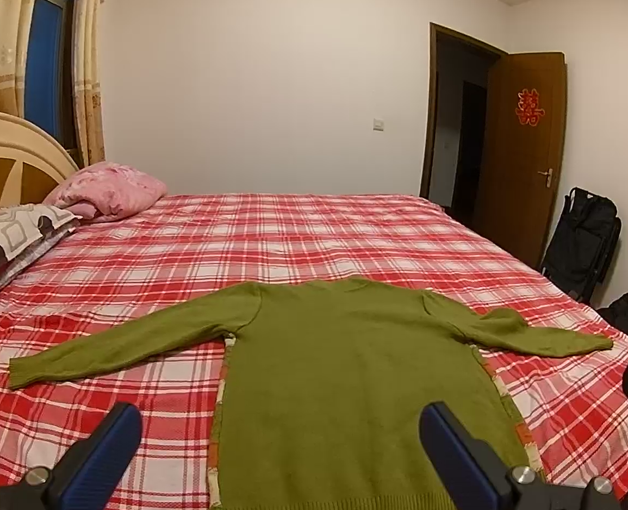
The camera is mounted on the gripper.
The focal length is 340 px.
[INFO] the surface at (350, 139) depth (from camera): 2.46 m.
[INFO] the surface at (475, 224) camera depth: 3.12 m.
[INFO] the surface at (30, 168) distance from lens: 1.01 m.
